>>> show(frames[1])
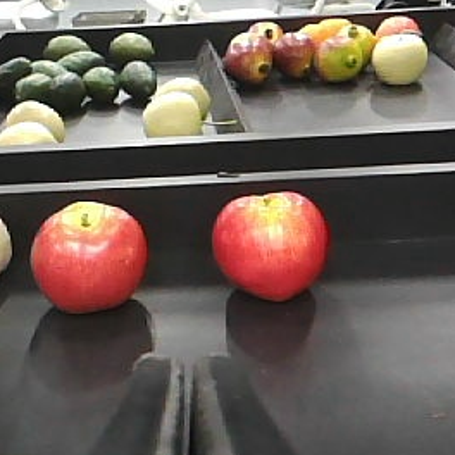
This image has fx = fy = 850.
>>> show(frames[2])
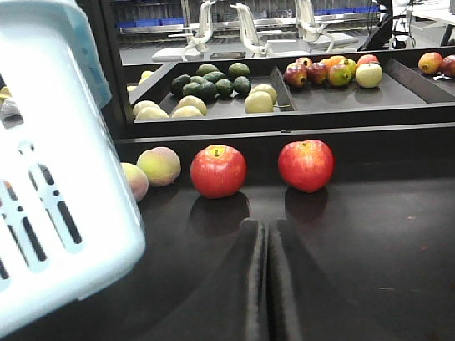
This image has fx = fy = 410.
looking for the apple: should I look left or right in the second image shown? right
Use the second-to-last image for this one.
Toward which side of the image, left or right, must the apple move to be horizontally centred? right
